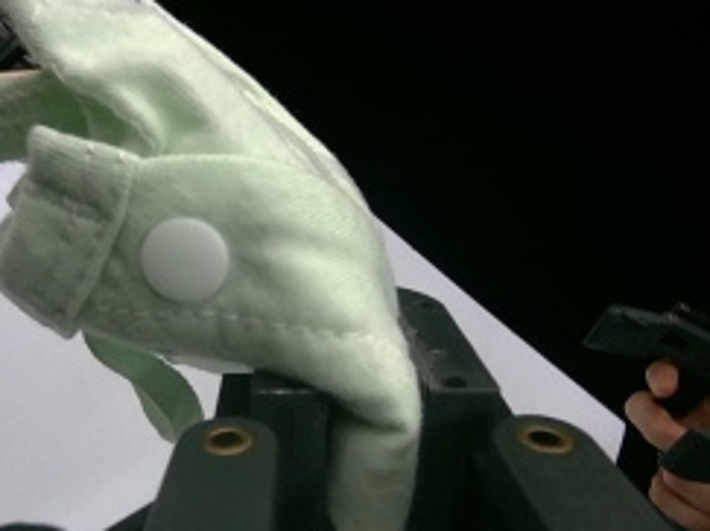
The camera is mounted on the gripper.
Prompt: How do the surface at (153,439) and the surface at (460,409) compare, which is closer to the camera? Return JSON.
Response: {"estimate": "surface at (460,409)"}

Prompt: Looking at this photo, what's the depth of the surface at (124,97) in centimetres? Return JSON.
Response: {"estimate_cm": 8.0}

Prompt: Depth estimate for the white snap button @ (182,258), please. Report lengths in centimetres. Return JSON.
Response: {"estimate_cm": 7.9}

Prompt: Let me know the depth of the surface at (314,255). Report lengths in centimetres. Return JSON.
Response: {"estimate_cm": 8.2}

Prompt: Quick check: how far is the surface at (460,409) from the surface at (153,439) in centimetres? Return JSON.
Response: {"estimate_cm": 29.2}

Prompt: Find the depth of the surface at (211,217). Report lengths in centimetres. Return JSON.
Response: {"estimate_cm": 7.8}

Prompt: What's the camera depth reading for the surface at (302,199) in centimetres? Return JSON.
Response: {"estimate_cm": 8.3}

